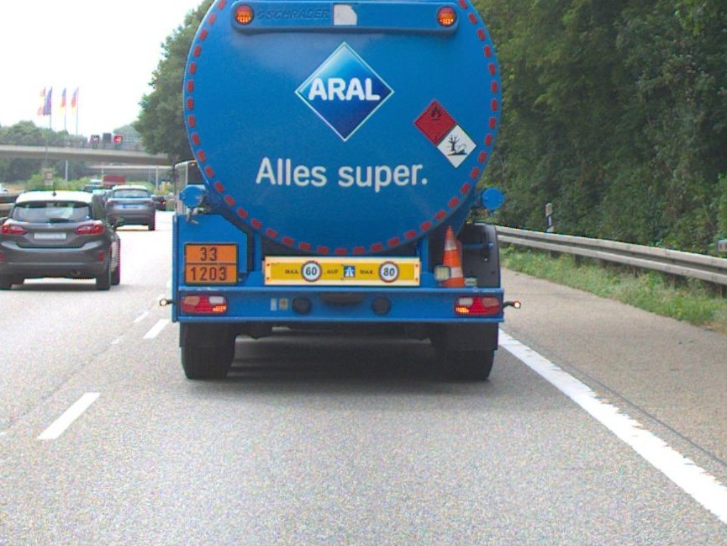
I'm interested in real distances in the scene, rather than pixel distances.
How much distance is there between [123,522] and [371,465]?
122 inches

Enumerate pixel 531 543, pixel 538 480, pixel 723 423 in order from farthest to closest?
pixel 723 423
pixel 538 480
pixel 531 543

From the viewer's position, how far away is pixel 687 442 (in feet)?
57.7

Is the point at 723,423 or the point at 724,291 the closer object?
the point at 723,423

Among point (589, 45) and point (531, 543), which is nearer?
point (531, 543)

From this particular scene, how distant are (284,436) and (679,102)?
1738 inches

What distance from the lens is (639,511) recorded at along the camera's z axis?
45.7ft

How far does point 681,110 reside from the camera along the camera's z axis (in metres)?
63.2

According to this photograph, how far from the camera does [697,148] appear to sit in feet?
186

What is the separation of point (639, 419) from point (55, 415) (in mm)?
3897

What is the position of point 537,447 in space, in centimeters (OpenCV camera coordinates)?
(104, 103, 1715)

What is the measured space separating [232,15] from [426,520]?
8.17 metres

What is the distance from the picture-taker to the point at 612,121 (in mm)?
77858

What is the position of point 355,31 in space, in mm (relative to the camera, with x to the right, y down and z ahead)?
(-59, -1714, 20593)

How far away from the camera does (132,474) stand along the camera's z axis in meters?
15.4

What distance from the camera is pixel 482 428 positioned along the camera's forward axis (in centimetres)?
1867

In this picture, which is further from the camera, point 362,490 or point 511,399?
point 511,399

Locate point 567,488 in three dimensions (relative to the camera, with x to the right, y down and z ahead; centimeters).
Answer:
(105, 110, 1485)

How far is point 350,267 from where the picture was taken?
20449mm

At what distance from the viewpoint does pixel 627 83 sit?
2587 inches

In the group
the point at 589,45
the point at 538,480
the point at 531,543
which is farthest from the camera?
the point at 589,45

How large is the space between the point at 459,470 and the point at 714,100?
130 ft

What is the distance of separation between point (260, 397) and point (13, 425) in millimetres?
2944
